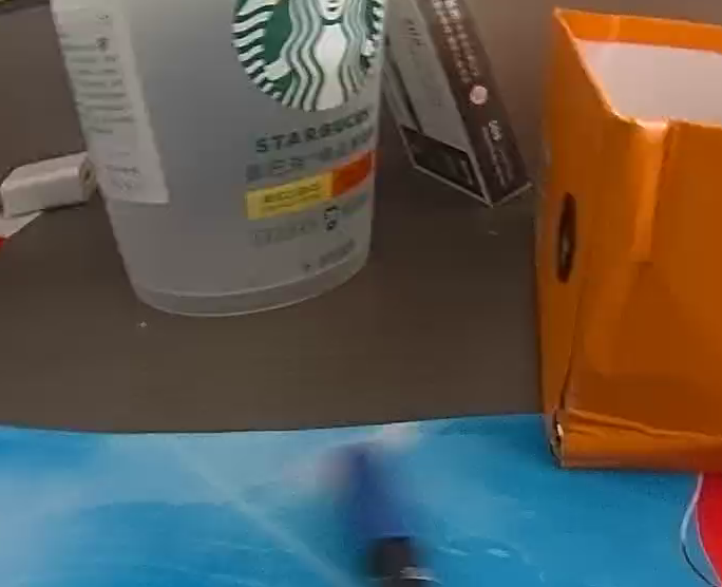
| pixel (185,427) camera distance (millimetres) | 256 |
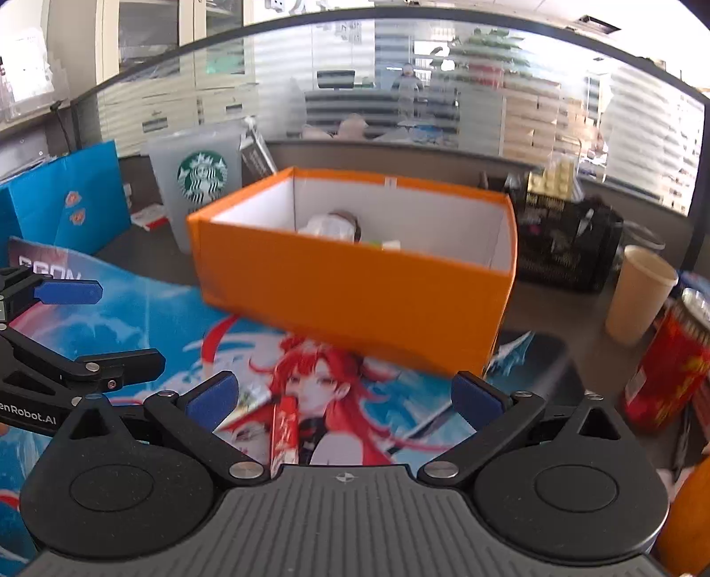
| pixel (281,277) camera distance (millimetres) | 272 |
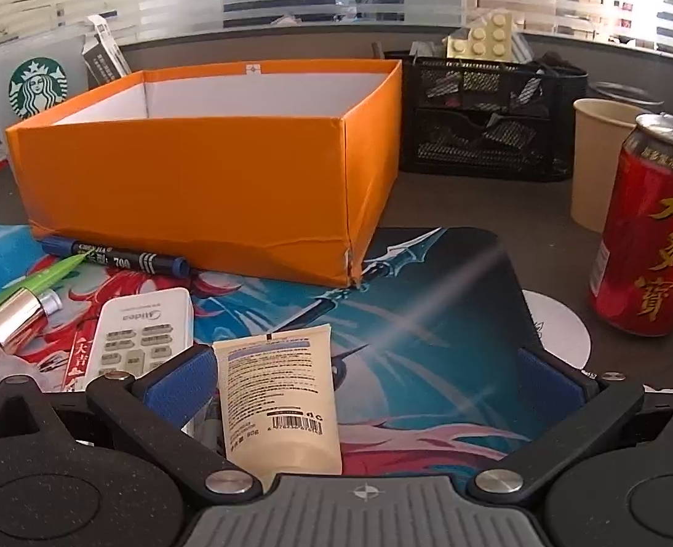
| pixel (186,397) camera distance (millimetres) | 107 |
